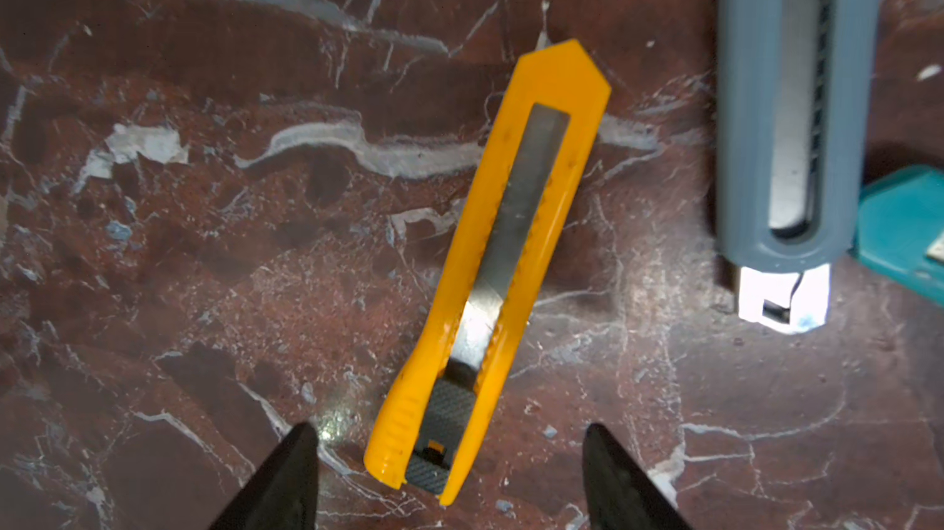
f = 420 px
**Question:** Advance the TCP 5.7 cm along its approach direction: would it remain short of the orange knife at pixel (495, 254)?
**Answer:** no

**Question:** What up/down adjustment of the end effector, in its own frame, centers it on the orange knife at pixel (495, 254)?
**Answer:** up: 2.5 cm

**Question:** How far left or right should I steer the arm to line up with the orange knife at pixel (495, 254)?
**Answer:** right: 1.1 cm

